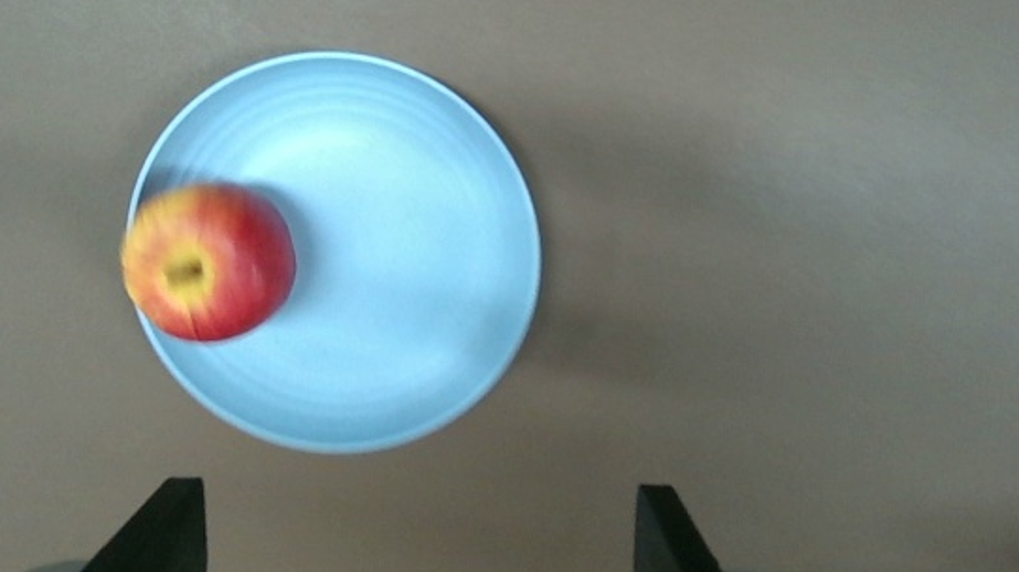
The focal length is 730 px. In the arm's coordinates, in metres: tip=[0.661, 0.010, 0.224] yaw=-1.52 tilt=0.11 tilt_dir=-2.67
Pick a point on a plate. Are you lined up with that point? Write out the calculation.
Plate: at (405, 279)
Going straight down, the gripper lands at: (427, 291)
Gap right in the image ≈ -0.011 m
Gap up in the image ≈ 0.007 m
Image right, in the arm's axes = (cos(yaw), sin(yaw)) = (cos(-1.52), sin(-1.52)) = (0.051, -0.999)
Image up, in the arm's axes = (-sin(yaw), cos(yaw)) = (0.999, 0.051)
Move = gap right × image right + gap up × image up = -0.011 × (0.051, -0.999) + 0.007 × (0.999, 0.051) = (0.006, 0.011) m
Goal = tip + move = (0.661, 0.010) + (0.006, 0.011) = (0.667, 0.021) m
Distance to move = √(0.006² + 0.011²) = 0.013 m
Lined up (within 0.02 m)? 0.013 < 0.02, so yes
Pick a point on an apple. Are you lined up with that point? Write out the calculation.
Apple: at (208, 262)
Going straight down, the gripper lands at: (427, 291)
Gap right in the image ≈ -0.096 m
Gap up in the image ≈ 0.028 m
Image right, in the arm's axes = (cos(yaw), sin(yaw)) = (cos(-1.52), sin(-1.52)) = (0.051, -0.999)
Image up, in the arm's axes = (-sin(yaw), cos(yaw)) = (0.999, 0.051)
Move = gap right × image right + gap up × image up = -0.096 × (0.051, -0.999) + 0.028 × (0.999, 0.051) = (0.023, 0.097) m
Goal = tip + move = (0.661, 0.010) + (0.023, 0.097) = (0.684, 0.107) m
Distance to move = √(0.023² + 0.097²) = 0.100 m
Lined up (within 0.02 m)? 0.100 ≥ 0.02, so no
